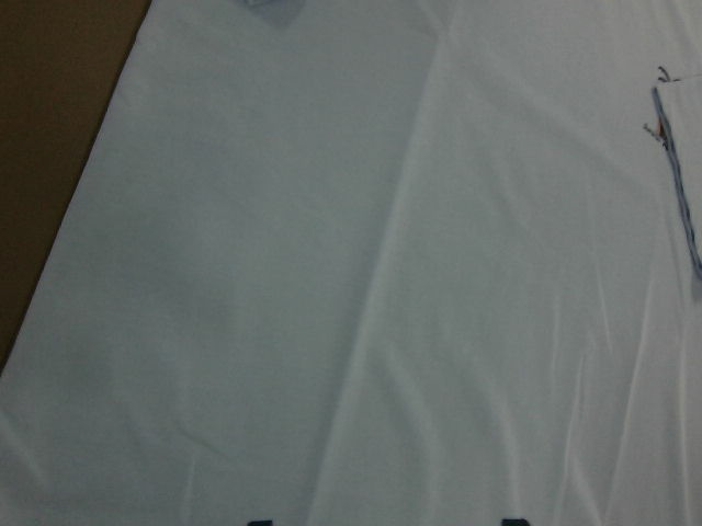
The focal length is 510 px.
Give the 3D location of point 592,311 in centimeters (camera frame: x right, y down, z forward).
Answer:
(16.7, 3.2, 35.2)

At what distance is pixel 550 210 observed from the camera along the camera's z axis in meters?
0.334

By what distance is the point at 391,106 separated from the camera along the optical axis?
0.901 feet

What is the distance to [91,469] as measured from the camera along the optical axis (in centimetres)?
19.9

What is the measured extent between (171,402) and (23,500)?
6.1cm

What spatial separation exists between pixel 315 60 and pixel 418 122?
0.067m

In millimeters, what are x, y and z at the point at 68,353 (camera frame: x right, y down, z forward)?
(-109, 34, 196)

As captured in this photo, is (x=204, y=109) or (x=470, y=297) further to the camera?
(x=470, y=297)

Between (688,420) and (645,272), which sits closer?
(645,272)

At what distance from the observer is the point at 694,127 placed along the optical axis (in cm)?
42.2

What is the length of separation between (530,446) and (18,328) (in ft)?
0.930

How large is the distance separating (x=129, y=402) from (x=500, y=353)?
20.7 cm

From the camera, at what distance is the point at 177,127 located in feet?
0.718

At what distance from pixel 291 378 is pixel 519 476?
6.61 inches

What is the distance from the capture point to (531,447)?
1.047 ft

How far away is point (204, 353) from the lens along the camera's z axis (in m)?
0.222

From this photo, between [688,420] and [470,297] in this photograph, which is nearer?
[470,297]

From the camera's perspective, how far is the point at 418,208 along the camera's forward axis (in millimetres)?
281

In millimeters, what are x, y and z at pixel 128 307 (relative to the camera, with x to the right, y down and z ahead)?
(-91, 17, 208)

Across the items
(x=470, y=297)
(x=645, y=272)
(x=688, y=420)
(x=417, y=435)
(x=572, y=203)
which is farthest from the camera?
(x=688, y=420)

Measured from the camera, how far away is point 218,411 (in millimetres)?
224

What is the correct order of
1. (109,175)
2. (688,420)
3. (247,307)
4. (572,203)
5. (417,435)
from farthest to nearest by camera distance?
(688,420)
(572,203)
(417,435)
(247,307)
(109,175)

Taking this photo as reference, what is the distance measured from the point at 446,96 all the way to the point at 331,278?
0.129 meters
